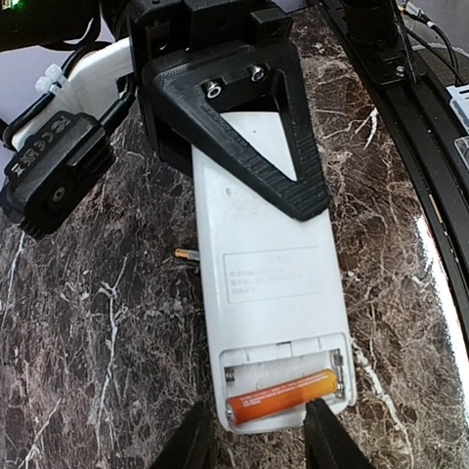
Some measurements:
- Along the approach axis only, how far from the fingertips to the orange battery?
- 13 millimetres
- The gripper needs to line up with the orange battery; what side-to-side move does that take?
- 4 millimetres right
